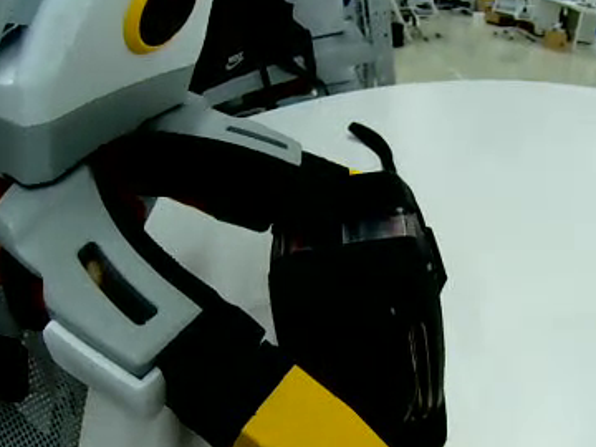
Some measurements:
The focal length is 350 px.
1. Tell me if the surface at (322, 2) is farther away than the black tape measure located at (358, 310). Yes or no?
Yes.
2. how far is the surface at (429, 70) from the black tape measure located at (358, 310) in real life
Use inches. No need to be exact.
Best guess: 112 in.
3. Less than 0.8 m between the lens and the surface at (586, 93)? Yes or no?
Yes.
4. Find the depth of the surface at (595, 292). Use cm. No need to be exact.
About 13 cm from the camera.
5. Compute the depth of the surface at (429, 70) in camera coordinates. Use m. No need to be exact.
Looks like 2.47 m.
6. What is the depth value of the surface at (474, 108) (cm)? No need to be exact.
Around 32 cm.
